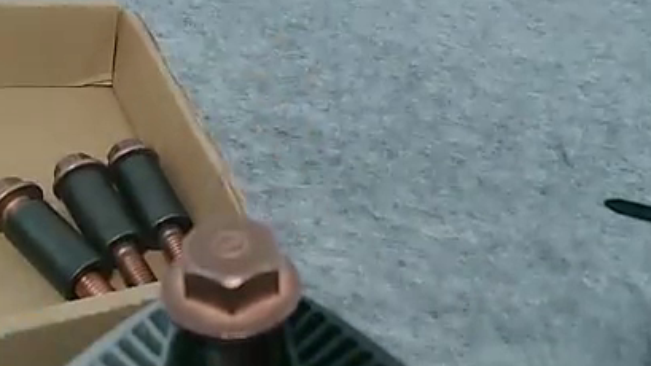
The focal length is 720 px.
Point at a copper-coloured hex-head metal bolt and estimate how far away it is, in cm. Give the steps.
Location: (19, 214)
Edges: (29, 260), (66, 223)
Size in the image = √((66 - 29)² + (260 - 223)²) = 52 px
True size ≈ 1.6 cm
Depth = focal length × true size / size in the image = 720 × 1.6 / 52 = 22.2 cm
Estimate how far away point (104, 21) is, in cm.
29.9
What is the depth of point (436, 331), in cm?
26.4
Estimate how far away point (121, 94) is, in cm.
30.9
